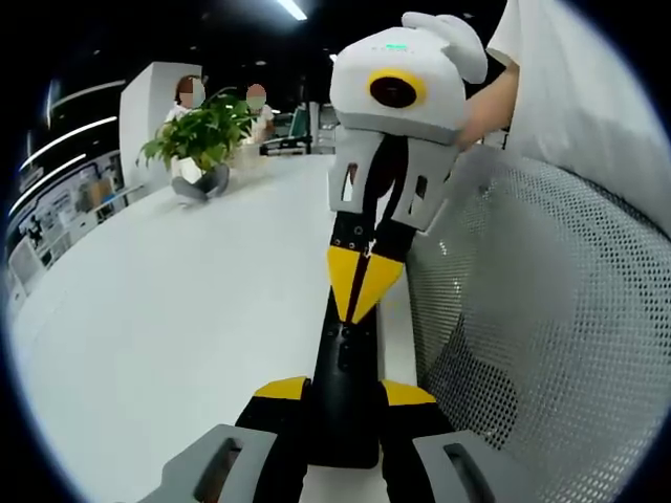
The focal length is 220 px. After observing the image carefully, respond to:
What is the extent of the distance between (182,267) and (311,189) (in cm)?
36.6

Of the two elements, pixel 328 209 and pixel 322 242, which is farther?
pixel 328 209

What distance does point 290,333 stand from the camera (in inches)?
6.36

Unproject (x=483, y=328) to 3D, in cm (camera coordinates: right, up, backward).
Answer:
(10.8, -4.7, -14.6)

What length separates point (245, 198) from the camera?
463mm

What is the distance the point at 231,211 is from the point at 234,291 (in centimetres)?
26.9

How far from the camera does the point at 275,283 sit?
0.21 m

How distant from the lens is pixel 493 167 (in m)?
0.17

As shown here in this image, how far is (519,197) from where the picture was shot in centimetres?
14.0

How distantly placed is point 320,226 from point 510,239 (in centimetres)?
25.0

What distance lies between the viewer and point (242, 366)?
133 mm

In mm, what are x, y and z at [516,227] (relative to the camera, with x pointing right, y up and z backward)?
(139, 33, -140)

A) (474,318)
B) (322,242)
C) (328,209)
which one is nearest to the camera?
(474,318)

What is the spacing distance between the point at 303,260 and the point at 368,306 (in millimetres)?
126

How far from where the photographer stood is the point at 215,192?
1.605 feet

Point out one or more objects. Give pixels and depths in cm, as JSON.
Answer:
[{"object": "desk", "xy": [189, 314], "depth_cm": 16.6}, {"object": "potted plant", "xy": [199, 141], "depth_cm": 41.6}, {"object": "remote control", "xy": [344, 392], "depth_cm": 10.2}]

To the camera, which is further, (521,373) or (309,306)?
(309,306)

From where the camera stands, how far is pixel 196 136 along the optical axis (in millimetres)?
402
